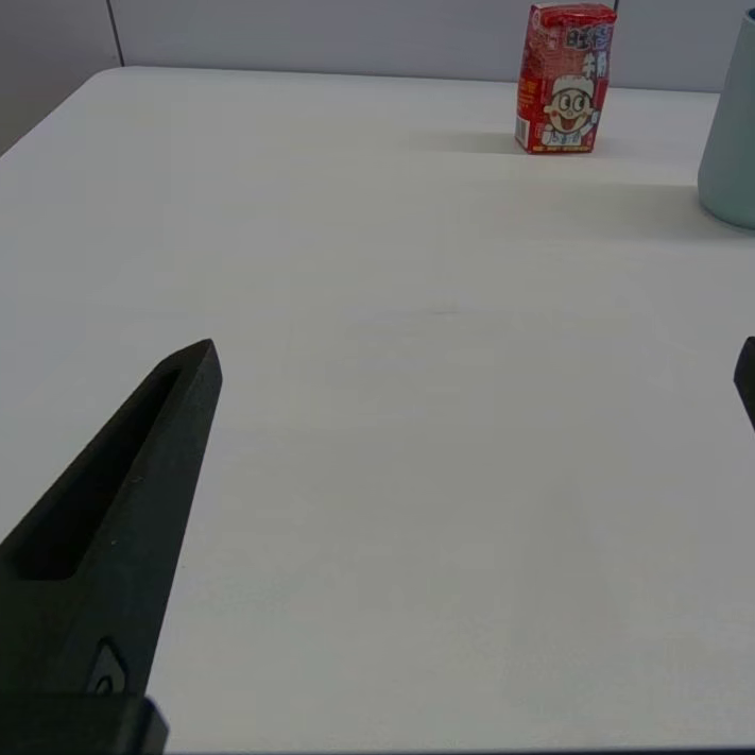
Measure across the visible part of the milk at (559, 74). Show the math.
Physical size ~ 5.8 cm
Edge pixels: (521, 70), (608, 81)
Size in the image = sqrt((608 - 521)**2 + (81 - 70)**2) = 88 px
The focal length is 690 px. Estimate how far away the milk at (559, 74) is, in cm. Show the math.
Distance from the camera = focal length * physical size / size in the image = 690 * 5.8 / 88 = 45.5 cm
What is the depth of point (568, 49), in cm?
42.4
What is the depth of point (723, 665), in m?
0.194
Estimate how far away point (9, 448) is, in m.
0.245
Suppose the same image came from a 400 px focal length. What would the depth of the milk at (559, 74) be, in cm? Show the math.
Distance from the camera = focal length * physical size / size in the image = 400 * 5.8 / 88 = 26.4 cm
